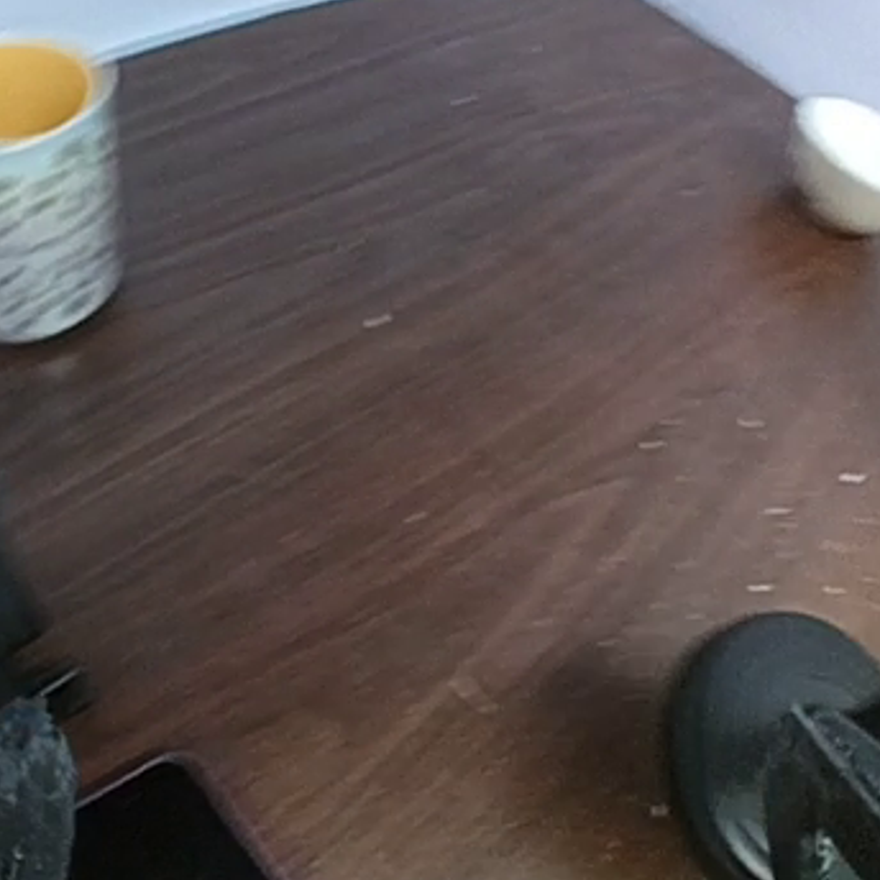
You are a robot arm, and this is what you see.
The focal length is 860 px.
The sideways and vertical offset from the gripper's axis to the mug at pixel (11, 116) is 0.19 m to the left and 0.02 m up.
To line up with the phone, the gripper must shift left.
Measured along the approach axis, the fingertips are short of the phone by 0.09 m.
